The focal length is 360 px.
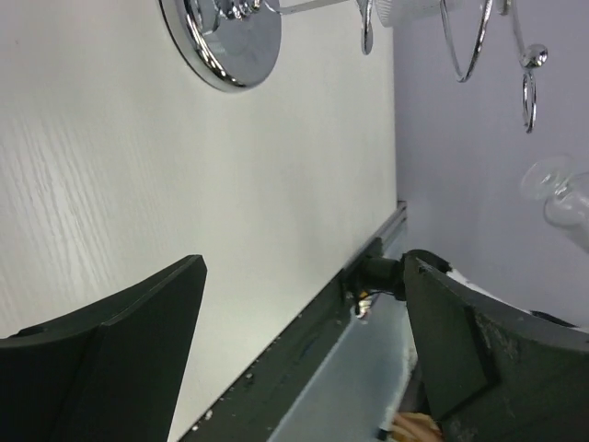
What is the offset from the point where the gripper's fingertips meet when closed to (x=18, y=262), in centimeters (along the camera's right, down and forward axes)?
(-16.8, 0.5, 6.3)

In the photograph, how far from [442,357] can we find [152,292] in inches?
3.42

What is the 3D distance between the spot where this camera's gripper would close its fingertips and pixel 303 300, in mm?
382

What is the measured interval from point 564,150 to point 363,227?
437 mm

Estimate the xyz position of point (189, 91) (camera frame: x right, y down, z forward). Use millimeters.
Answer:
(-95, -113, 310)

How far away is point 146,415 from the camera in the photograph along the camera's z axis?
98mm

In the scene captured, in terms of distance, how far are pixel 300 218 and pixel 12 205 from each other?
13.07 inches

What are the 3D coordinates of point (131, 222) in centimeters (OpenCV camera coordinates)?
(-12.8, 0.1, 27.3)

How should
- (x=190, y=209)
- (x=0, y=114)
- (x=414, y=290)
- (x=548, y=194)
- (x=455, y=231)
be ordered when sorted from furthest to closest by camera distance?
1. (x=455, y=231)
2. (x=548, y=194)
3. (x=190, y=209)
4. (x=0, y=114)
5. (x=414, y=290)

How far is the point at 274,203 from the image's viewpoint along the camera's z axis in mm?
436

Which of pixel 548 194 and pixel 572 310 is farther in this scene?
pixel 572 310

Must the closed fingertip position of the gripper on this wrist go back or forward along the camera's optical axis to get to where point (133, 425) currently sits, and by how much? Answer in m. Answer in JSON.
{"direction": "back", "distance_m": 0.058}

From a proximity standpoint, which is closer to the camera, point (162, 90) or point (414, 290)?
point (414, 290)

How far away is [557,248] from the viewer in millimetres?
782

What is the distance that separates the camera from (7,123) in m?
0.202

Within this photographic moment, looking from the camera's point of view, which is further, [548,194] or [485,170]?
[485,170]

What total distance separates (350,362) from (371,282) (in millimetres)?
170

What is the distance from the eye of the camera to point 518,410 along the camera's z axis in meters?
0.068

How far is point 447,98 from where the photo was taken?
2.601 feet

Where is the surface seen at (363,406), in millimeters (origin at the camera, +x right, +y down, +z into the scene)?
(146, 416, 803)

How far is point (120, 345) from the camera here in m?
0.084

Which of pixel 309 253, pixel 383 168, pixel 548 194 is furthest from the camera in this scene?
pixel 383 168

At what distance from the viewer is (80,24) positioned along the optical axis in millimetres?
230

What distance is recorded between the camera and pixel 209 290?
0.352 m

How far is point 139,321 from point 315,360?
0.508m

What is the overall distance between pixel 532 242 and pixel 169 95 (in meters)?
0.827

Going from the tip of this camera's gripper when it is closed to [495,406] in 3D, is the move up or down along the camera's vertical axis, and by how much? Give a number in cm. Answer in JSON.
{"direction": "down", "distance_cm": 2.0}
